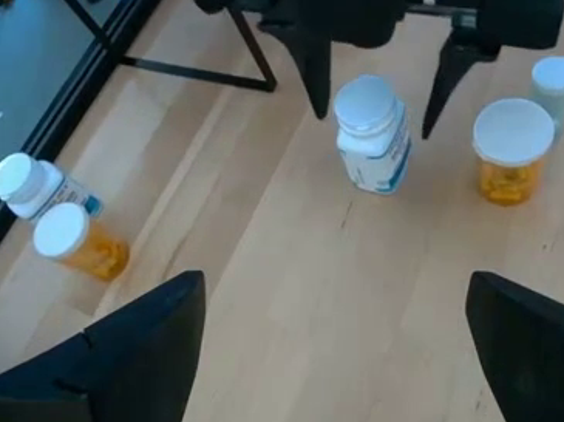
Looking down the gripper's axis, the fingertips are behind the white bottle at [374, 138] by 23 cm.
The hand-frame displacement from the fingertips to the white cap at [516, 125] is 13 cm right, 0 cm up and 20 cm forward.
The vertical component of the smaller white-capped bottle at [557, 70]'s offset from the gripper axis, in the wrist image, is 3 cm up.
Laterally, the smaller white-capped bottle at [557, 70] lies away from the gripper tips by 16 cm right.
